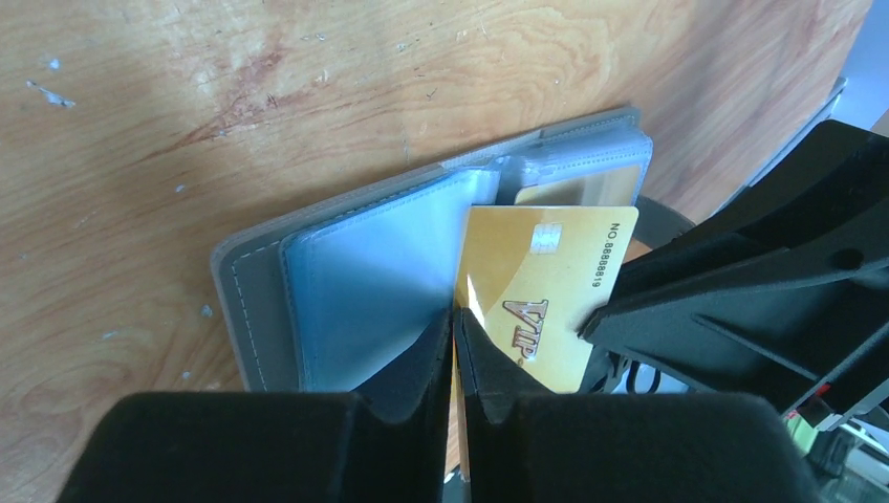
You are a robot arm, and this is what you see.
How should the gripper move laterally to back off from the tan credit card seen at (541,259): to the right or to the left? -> Left.
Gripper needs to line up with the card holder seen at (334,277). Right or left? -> Left.
